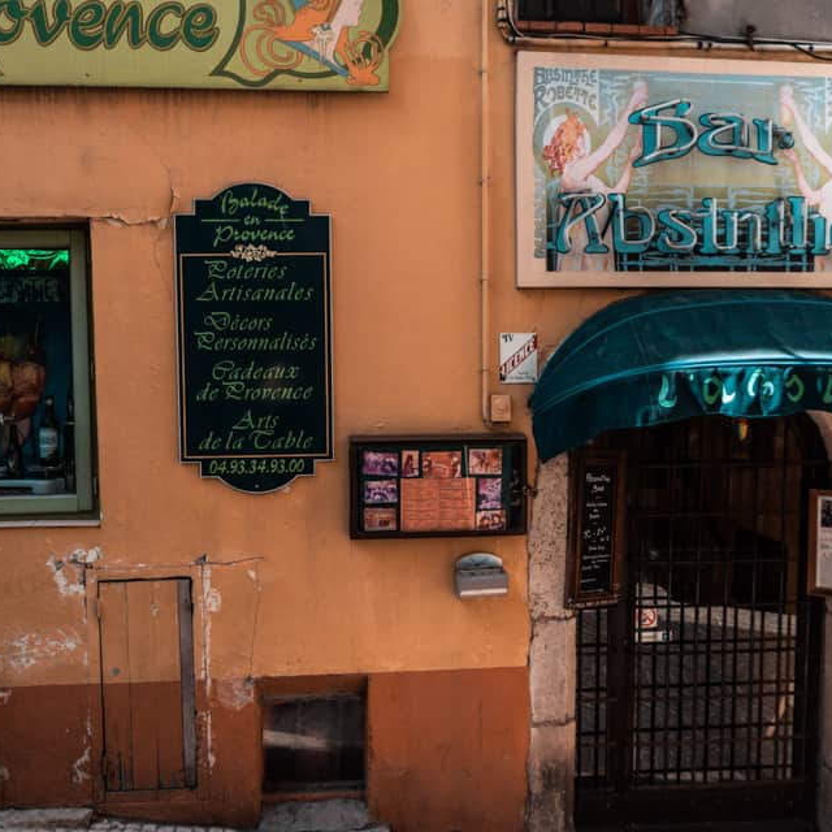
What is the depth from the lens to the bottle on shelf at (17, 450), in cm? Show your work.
Opposite edges: (20, 417), (15, 478)
True size across the line of sight: about 37.8 cm
Size in the image = sqrt((20 - 15)^2 + (478 - 417)^2) = 61 px
Focal length: about 780 px
Distance = focal length * true size / size in the image = 780 * 37.8 / 61 = 483.3 cm
